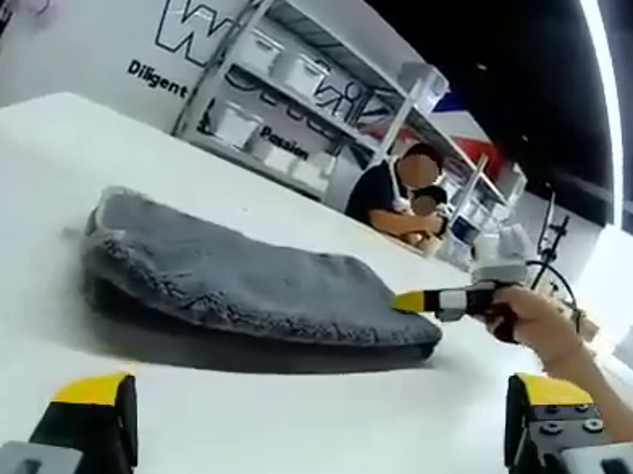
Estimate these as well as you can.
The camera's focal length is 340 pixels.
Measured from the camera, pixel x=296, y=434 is 18 centimetres away.
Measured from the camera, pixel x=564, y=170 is 434 centimetres away.
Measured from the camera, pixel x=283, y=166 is 260 centimetres away.
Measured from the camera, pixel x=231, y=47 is 224 centimetres away.
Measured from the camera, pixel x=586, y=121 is 295 centimetres away.
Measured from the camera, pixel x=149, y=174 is 50 centimetres away.
